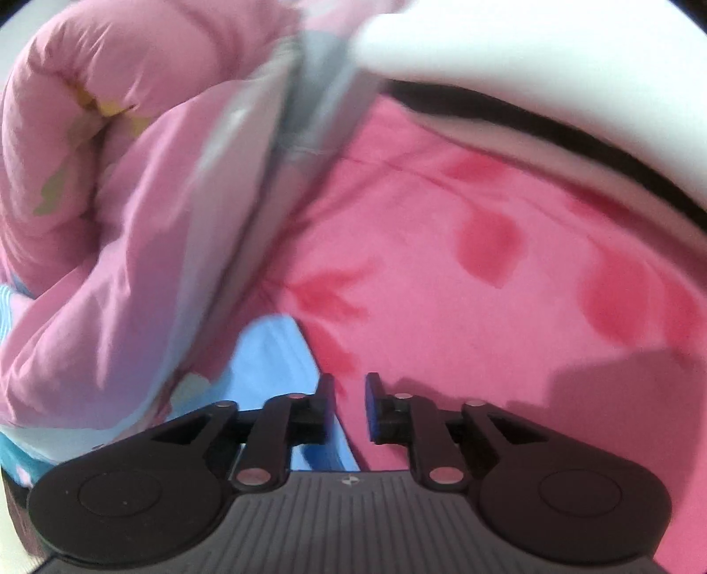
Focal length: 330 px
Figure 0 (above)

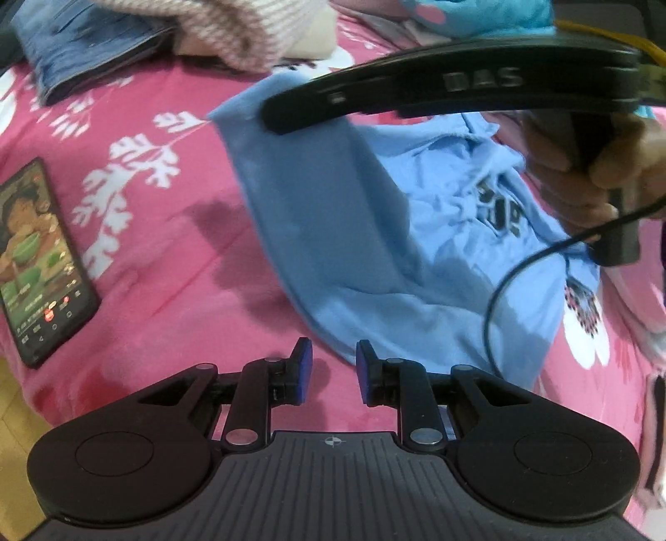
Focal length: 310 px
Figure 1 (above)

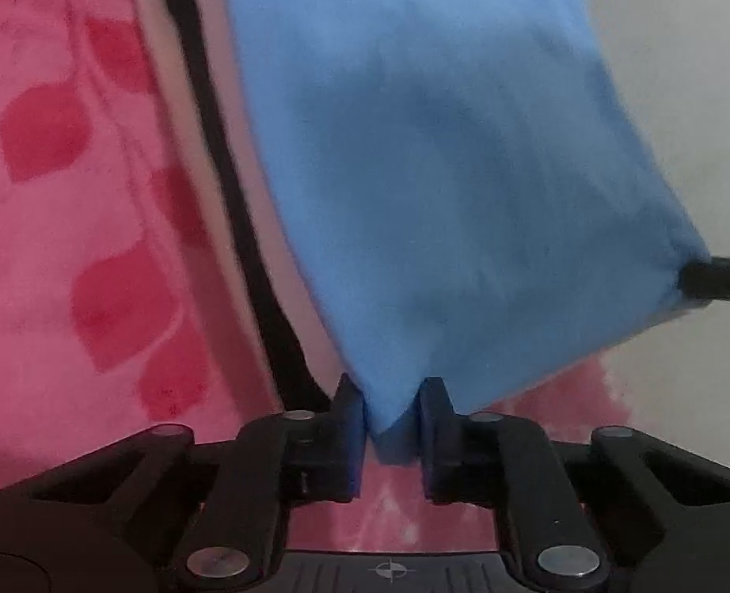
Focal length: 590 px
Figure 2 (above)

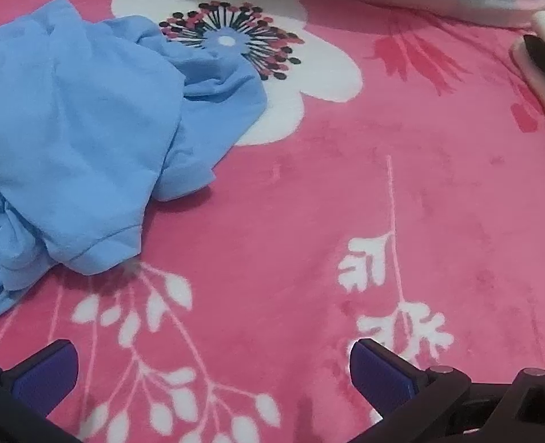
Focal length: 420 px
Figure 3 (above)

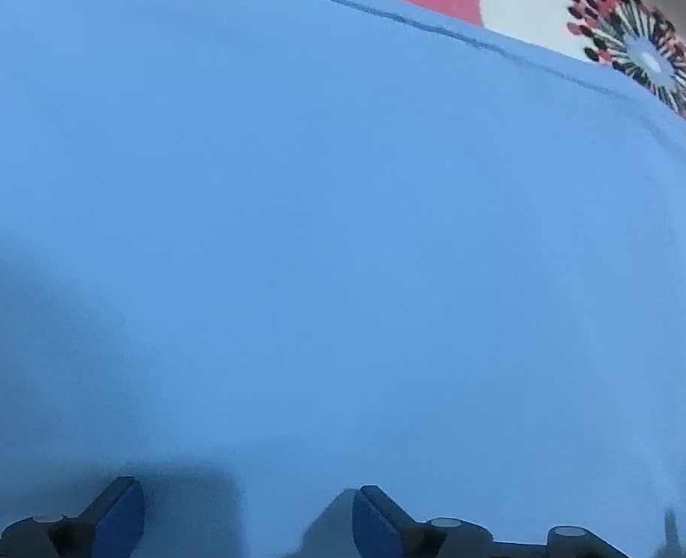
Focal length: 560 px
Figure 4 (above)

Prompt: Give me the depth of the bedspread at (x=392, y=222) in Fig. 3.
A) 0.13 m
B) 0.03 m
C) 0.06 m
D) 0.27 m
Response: D

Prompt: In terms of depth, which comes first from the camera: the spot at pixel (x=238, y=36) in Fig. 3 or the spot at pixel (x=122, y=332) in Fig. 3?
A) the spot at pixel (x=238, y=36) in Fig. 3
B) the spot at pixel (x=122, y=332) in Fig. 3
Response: B

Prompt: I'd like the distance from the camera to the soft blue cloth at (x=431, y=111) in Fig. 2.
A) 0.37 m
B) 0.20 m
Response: B

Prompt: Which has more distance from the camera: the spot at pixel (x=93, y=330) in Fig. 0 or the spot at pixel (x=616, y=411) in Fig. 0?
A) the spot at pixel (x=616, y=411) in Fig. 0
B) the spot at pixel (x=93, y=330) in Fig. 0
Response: B

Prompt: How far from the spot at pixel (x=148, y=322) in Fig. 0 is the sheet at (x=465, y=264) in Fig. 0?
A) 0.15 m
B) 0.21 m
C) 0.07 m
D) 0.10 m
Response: B

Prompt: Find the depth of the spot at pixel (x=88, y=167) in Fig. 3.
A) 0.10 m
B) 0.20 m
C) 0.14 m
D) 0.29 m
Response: B

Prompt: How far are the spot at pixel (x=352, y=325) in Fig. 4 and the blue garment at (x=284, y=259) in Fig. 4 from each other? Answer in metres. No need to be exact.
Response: 0.03 m

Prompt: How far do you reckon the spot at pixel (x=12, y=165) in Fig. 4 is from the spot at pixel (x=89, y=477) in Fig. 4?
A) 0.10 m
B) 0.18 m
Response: A

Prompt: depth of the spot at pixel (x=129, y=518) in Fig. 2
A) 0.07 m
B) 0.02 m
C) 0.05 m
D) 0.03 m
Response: A

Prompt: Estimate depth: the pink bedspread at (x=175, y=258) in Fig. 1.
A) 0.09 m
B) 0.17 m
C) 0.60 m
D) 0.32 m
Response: B

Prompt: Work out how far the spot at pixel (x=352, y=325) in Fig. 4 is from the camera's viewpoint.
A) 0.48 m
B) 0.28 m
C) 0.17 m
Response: C

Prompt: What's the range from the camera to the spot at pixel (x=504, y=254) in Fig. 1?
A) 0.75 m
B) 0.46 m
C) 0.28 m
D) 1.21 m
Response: C

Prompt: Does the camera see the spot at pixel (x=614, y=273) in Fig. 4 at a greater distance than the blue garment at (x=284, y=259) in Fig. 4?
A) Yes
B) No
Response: A

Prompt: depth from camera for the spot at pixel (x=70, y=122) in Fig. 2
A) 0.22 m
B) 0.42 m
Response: A

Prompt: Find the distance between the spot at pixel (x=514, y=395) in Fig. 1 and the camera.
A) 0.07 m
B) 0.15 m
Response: A

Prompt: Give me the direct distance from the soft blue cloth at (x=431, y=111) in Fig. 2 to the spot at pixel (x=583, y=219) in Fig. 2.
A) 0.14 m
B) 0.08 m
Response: B

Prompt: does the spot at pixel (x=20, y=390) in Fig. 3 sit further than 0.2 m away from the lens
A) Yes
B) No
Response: B

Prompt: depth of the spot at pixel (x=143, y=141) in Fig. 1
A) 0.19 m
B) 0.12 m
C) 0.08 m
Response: A

